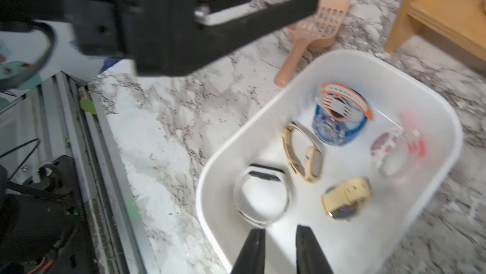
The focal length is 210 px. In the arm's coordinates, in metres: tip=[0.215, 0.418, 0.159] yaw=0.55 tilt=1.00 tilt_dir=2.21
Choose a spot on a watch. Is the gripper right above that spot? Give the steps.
Watch: pixel (265, 174)
Going straight down, the gripper lands at: (293, 249)
Error right in the picture ~ -0.029 m
Error up in the picture ~ 0.072 m
Picture right, in the arm's axes = (cos(yaw), sin(yaw)) = (cos(0.55), sin(0.55)) = (0.853, 0.523)
Picture up, in the arm's axes = (-sin(yaw), cos(yaw)) = (-0.523, 0.853)
Move = error right * picture right + error up * picture up = -0.029 * (0.853, 0.523) + 0.072 * (-0.523, 0.853) = (-0.062, 0.046) m
Goal = tip + move = (0.215, 0.418) + (-0.062, 0.046) = (0.153, 0.464) m
Distance to move = sqrt((-0.062)**2 + 0.046**2) = 0.077 m
Lined up (within 0.02 m)? 0.077 >= 0.02, so no
